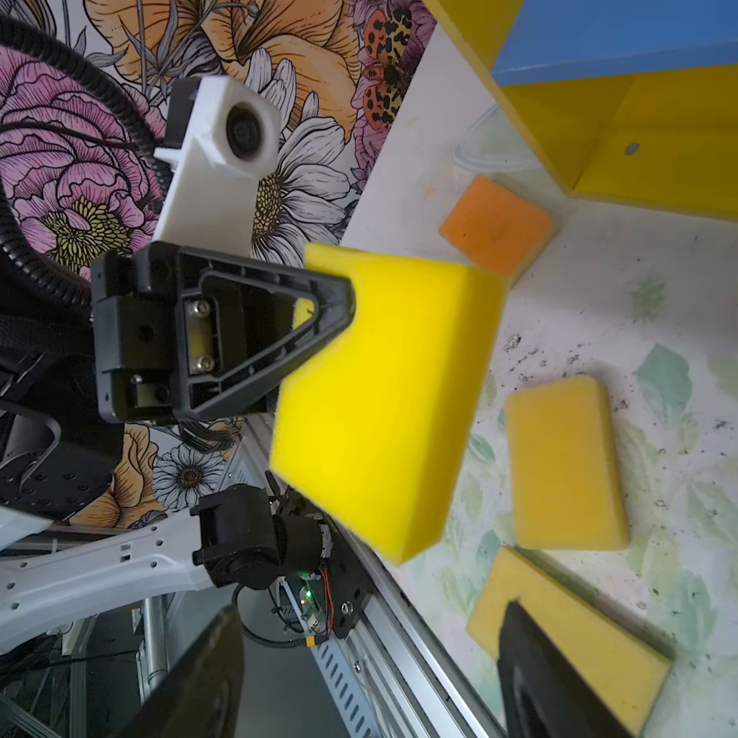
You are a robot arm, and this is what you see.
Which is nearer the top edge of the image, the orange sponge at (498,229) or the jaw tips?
the orange sponge at (498,229)
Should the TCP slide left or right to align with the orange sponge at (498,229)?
right
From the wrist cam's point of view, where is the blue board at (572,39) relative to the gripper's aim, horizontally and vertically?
right by 11.4cm, then up by 14.7cm
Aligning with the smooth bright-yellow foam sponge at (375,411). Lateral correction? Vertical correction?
right by 0.3cm, then up by 2.0cm
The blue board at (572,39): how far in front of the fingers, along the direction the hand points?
~22.0cm
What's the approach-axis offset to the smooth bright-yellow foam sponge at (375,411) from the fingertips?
~5.8cm
